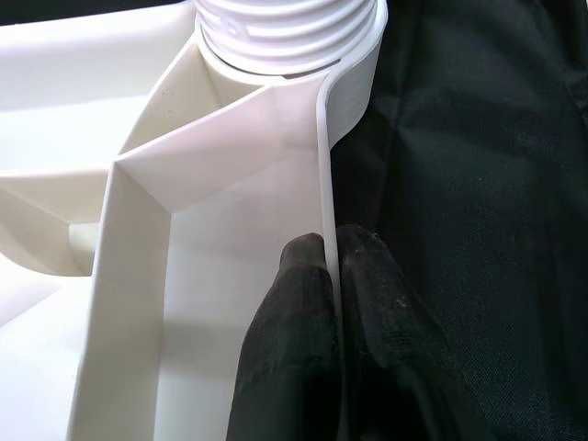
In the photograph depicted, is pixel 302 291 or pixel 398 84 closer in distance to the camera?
pixel 302 291

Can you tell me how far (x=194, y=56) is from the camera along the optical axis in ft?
0.47

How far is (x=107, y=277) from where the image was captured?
115mm

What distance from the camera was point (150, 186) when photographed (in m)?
0.14

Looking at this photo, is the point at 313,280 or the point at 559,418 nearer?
the point at 313,280

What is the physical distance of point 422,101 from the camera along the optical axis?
15.7 centimetres

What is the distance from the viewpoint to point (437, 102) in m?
0.16

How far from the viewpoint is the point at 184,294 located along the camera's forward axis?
14.1cm

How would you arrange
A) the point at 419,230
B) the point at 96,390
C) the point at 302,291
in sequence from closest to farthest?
1. the point at 302,291
2. the point at 96,390
3. the point at 419,230

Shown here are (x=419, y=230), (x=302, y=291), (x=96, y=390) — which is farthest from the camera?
(x=419, y=230)

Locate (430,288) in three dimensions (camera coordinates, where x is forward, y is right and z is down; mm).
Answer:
(130, 46, 24)

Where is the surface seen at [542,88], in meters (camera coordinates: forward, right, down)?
(0.147, 0.096, -0.051)

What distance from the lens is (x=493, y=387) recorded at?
116mm

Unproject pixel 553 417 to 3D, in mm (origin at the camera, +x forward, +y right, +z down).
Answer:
(109, 75, 58)

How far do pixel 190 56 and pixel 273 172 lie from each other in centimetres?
5.4

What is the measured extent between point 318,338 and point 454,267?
0.289ft

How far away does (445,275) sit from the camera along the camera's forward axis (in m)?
0.13

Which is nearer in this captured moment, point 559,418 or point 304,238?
point 304,238

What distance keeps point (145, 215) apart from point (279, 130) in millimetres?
59

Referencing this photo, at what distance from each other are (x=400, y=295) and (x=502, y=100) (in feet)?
0.41

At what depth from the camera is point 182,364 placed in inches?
5.12

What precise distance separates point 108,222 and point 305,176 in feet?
0.23

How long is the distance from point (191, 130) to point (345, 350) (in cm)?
8.9
